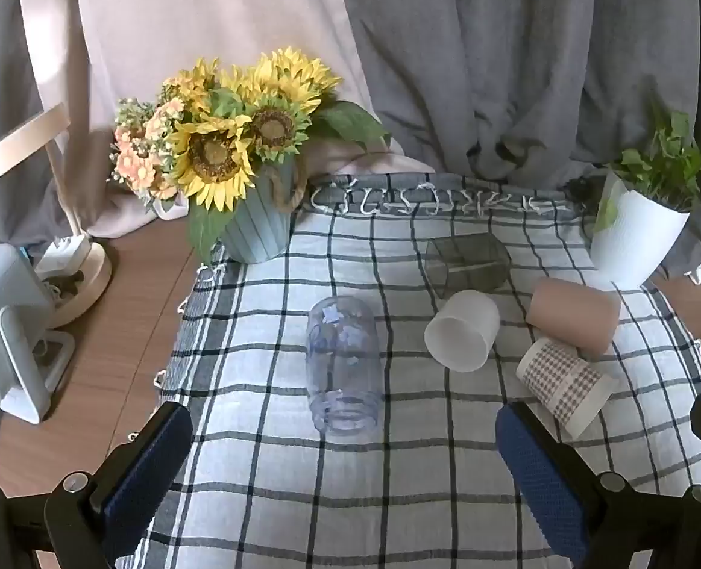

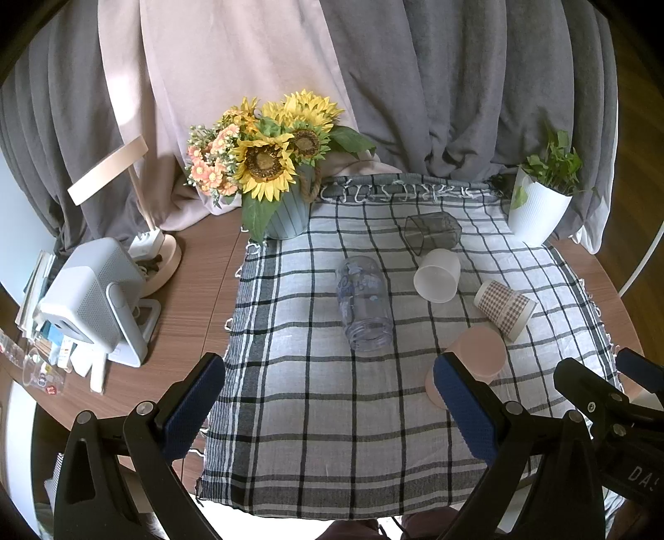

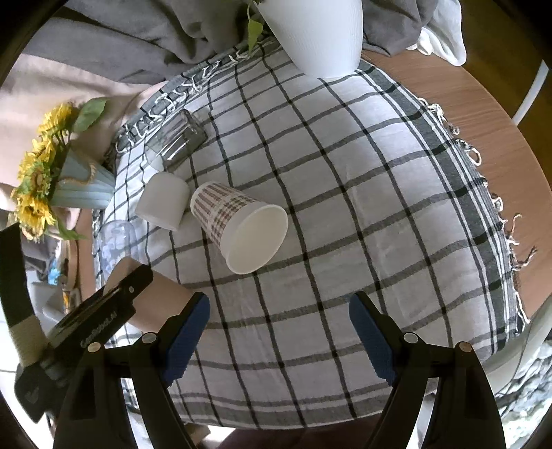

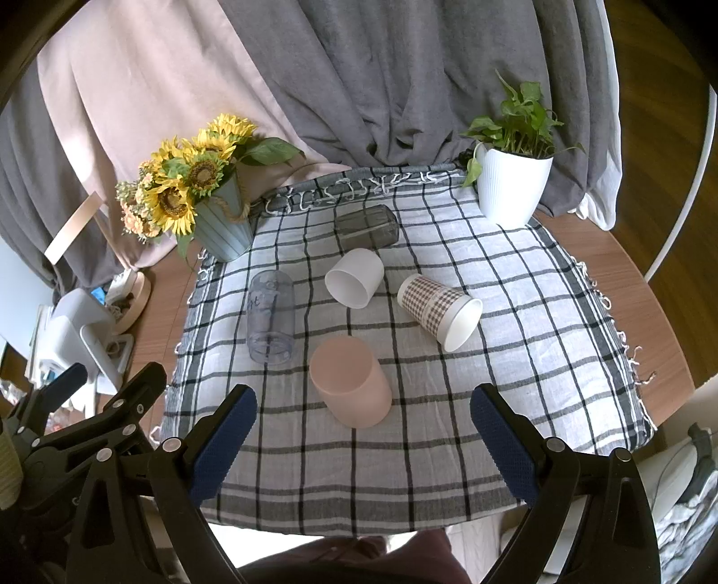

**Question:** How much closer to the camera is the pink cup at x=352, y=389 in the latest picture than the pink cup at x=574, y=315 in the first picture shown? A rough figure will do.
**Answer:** 14 centimetres.

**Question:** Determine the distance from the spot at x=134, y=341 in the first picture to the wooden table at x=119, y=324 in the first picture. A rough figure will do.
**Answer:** ~5 centimetres.

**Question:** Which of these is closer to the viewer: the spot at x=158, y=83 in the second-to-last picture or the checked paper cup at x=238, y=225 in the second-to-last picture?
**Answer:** The checked paper cup at x=238, y=225 in the second-to-last picture.

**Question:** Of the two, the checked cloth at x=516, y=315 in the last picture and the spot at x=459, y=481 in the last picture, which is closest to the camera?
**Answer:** The spot at x=459, y=481 in the last picture.

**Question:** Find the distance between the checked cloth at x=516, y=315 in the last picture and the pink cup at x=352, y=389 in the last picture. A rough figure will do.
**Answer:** ~26 centimetres.

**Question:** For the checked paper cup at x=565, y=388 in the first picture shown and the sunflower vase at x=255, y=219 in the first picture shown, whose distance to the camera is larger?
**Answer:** The sunflower vase.

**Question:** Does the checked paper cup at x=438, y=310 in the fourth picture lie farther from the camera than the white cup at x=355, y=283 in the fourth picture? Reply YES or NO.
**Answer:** NO.

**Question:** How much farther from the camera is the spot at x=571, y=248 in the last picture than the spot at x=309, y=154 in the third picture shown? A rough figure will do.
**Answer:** 17 centimetres.

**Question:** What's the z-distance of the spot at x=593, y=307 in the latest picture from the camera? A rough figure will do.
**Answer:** ~32 centimetres.

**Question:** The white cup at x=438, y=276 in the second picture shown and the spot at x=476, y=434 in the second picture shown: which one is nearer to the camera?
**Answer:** The spot at x=476, y=434 in the second picture shown.

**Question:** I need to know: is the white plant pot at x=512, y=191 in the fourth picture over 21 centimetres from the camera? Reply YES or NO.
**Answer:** YES.

